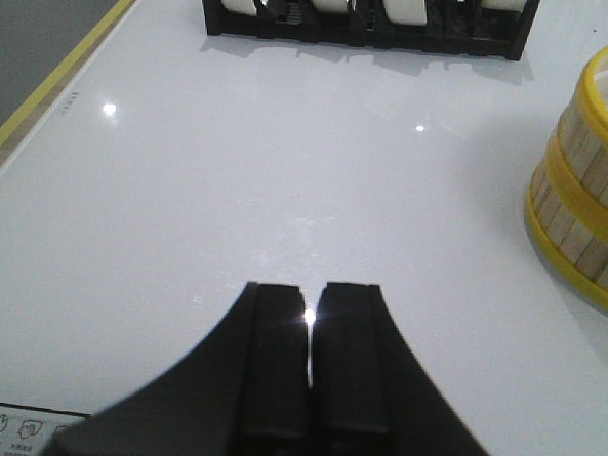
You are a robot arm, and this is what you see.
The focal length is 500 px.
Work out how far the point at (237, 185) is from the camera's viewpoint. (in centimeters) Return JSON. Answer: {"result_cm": 46.4}
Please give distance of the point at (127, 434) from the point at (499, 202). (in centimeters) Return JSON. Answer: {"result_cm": 43.9}
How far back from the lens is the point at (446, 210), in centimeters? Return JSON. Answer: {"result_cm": 44.7}
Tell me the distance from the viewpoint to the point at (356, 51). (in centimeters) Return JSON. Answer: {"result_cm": 63.1}
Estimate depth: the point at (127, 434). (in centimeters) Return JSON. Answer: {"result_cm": 6.7}
